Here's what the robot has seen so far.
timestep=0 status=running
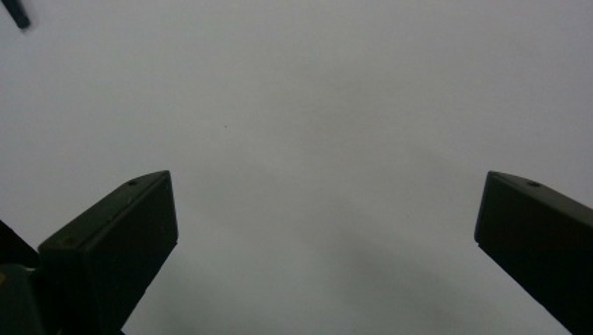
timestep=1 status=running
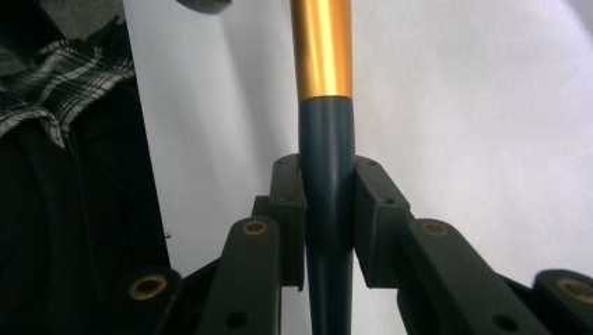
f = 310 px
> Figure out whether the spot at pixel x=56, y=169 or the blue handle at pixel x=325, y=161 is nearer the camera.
The blue handle at pixel x=325, y=161.
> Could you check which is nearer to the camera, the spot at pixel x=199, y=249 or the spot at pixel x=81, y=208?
The spot at pixel x=199, y=249.
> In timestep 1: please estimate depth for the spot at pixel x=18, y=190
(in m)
0.179 m.
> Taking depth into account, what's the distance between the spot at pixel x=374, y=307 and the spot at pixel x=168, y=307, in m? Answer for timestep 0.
0.099 m.
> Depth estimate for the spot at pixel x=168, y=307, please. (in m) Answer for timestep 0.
0.148 m.
